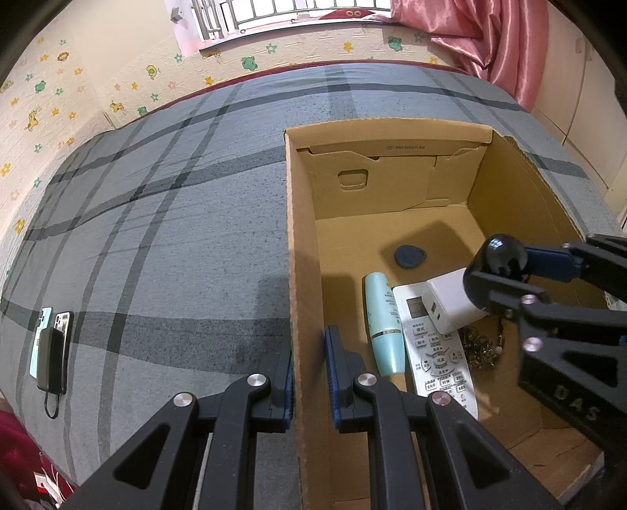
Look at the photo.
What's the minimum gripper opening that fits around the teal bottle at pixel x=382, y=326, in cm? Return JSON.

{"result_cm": 2.7}

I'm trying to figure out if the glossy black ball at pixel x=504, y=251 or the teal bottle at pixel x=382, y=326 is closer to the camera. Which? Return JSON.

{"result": "glossy black ball"}

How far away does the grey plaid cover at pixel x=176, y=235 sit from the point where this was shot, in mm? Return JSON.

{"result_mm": 303}

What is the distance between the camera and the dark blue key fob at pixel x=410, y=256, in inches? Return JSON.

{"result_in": 8.9}

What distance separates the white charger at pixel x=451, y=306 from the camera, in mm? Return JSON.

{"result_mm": 153}

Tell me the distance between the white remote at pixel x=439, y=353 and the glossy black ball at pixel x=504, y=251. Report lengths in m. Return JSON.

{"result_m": 0.095}

